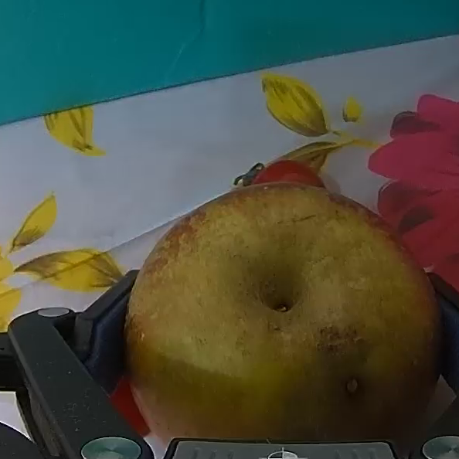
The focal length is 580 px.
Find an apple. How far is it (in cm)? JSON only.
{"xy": [280, 315], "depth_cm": 10.0}
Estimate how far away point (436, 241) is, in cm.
17.8
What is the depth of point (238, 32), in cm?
20.3
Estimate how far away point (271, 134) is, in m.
0.204
